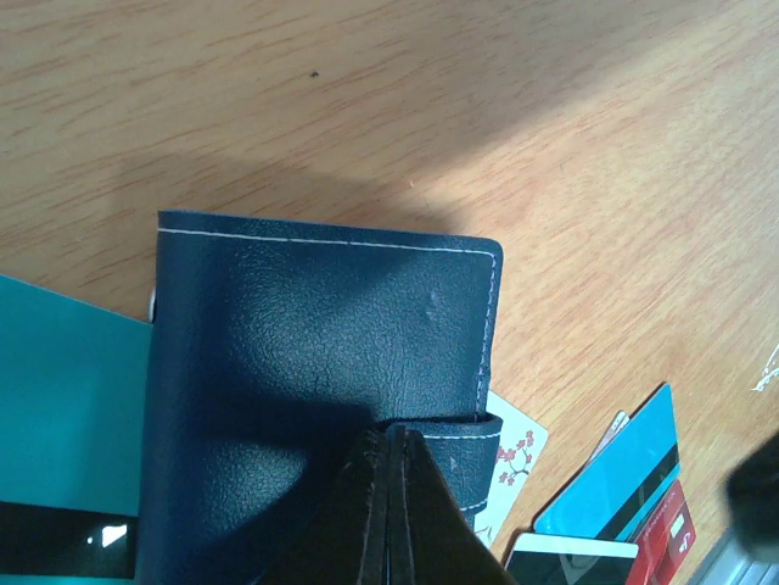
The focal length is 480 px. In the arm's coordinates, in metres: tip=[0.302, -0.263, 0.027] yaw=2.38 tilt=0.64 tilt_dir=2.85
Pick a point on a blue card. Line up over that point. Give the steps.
Blue card: pixel (606, 500)
Going straight down, the gripper lands at: (388, 457)
Gap right in the picture ≈ 0.115 m
Gap up in the picture ≈ -0.063 m
Picture right, in the arm's axes = (cos(yaw), sin(yaw)) = (cos(2.38), sin(2.38)) = (-0.724, 0.690)
Picture up, in the arm's axes = (-sin(yaw), cos(yaw)) = (-0.690, -0.724)
Move = gap right * picture right + gap up * picture up = 0.115 * (-0.724, 0.690) + (-0.063) * (-0.690, -0.724) = (-0.040, 0.125) m
New position = tip + move = (0.302, -0.263) + (-0.040, 0.125) = (0.262, -0.138) m
Length of the move = sqrt((-0.040)^2 + 0.125^2) = 0.131 m
Lined up before moving (within 0.02 m)? 0.131 >= 0.02, so no
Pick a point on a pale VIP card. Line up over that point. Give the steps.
Pale VIP card: pixel (523, 438)
Going straight down, the gripper lands at: (388, 457)
Gap right in the picture ≈ 0.065 m
Gap up in the picture ≈ -0.023 m (measured parallel to the ground, though from here the point appears above the landing spot)
Picture right, in the arm's axes = (cos(yaw), sin(yaw)) = (cos(2.38), sin(2.38)) = (-0.724, 0.690)
Picture up, in the arm's axes = (-sin(yaw), cos(yaw)) = (-0.690, -0.724)
Move = gap right * picture right + gap up * picture up = 0.065 * (-0.724, 0.690) + (-0.023) * (-0.690, -0.724) = (-0.031, 0.062) m
New position = tip + move = (0.302, -0.263) + (-0.031, 0.062) = (0.271, -0.201) m
Length of the move = sqrt((-0.031)^2 + 0.062^2) = 0.069 m
Lined up before moving (within 0.02 m)? 0.069 >= 0.02, so no
